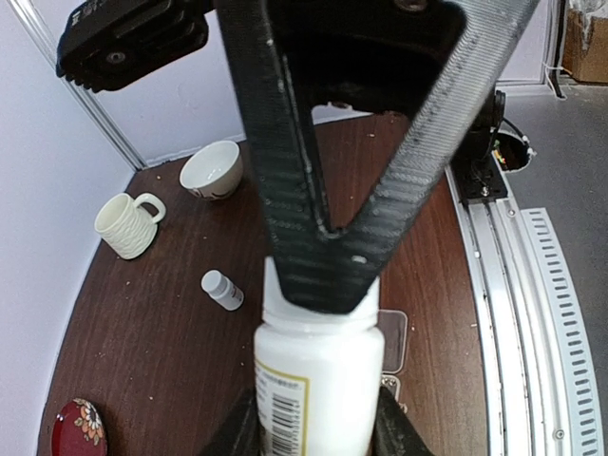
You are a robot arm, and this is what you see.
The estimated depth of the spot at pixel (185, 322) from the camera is 42.0 cm.
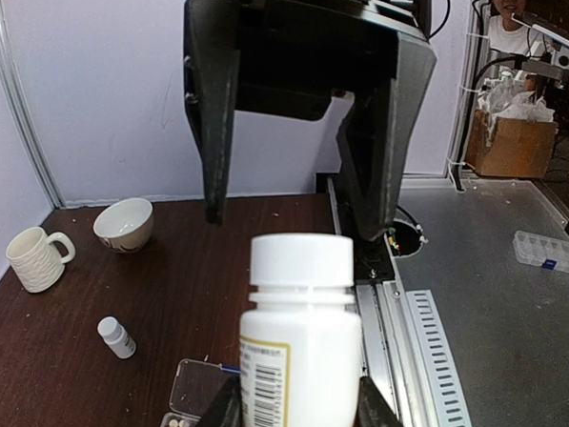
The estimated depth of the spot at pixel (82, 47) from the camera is 53.0 cm.
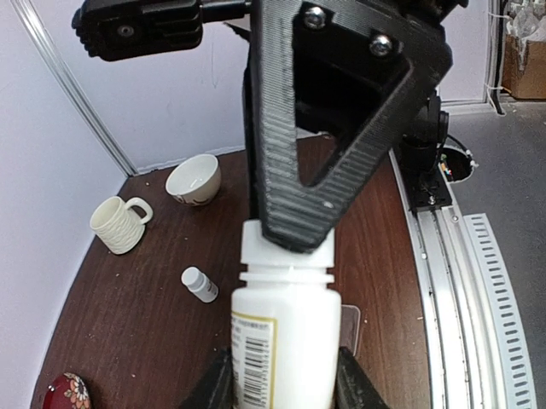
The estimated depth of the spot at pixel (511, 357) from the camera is 23.0 cm.
